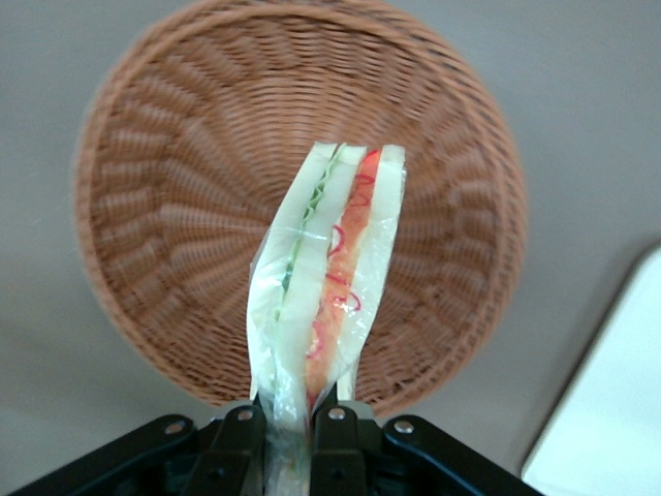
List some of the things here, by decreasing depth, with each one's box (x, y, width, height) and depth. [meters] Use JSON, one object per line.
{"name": "white rectangular board", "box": [523, 248, 138, 248], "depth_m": 0.348}
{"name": "brown wicker basket", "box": [76, 0, 450, 414], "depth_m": 0.287}

